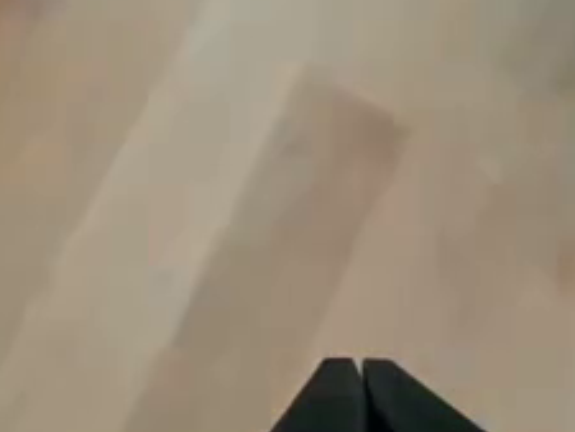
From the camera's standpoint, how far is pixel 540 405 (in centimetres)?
33.6

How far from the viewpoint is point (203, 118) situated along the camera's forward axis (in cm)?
32.8

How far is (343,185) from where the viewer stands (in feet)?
1.103

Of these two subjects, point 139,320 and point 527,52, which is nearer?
point 139,320

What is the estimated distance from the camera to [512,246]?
349mm

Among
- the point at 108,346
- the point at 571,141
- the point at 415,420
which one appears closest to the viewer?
the point at 415,420

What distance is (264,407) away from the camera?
0.309 meters

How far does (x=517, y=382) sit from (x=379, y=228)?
8.4 cm

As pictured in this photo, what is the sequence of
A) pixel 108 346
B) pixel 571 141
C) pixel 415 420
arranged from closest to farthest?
pixel 415 420, pixel 108 346, pixel 571 141

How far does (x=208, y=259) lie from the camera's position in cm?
31.6

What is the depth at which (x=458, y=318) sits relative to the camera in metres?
0.335

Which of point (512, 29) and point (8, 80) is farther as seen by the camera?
point (512, 29)

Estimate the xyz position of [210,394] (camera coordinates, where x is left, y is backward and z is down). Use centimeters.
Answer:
(2.9, -30.6, 6.7)

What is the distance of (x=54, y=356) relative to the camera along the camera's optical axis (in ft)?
0.970

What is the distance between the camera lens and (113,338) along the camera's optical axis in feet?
0.990

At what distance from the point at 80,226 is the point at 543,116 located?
0.667 ft

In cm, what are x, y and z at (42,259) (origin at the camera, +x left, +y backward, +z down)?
(9.0, -30.2, 1.6)

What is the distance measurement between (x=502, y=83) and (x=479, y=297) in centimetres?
9.6

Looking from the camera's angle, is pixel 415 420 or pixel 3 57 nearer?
pixel 415 420

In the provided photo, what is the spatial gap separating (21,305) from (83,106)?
0.260 feet

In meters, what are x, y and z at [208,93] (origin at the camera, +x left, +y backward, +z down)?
(0.032, -0.331, -0.048)

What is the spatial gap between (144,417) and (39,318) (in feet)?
0.172

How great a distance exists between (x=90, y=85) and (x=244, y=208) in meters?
0.076
